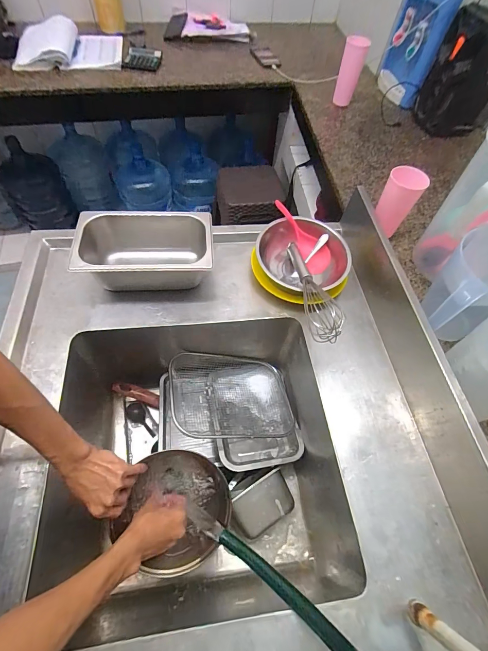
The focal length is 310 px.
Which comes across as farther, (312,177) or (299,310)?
(312,177)

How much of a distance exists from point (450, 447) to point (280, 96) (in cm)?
140.5

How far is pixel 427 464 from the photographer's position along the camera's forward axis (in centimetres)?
52.0

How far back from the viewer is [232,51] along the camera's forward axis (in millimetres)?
1341

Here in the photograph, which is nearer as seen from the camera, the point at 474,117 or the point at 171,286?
the point at 171,286

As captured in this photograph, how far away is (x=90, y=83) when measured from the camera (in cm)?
110.4

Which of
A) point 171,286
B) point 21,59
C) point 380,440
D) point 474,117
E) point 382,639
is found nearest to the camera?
point 382,639

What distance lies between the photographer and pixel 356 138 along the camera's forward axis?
3.394ft

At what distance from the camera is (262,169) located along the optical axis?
149.0 centimetres

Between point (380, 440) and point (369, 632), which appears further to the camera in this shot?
point (380, 440)

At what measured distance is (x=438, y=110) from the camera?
1020 millimetres

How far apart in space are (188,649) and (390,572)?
0.288 m

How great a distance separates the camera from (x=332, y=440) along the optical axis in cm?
54.1

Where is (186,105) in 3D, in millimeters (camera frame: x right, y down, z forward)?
(-222, -849, 1211)

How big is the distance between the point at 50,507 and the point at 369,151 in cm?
134.5

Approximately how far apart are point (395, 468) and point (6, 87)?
1555 millimetres

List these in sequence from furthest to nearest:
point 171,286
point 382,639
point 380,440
point 171,286
point 380,440
point 382,639

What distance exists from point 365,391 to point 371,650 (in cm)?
35.3

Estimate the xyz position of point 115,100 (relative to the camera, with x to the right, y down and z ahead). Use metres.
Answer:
(-0.471, -0.823, 1.144)

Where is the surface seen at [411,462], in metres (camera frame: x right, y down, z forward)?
(0.278, 0.228, 0.520)

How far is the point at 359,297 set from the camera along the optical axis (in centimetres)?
71.1

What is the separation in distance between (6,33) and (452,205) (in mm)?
1641

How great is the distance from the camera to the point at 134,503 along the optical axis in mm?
575
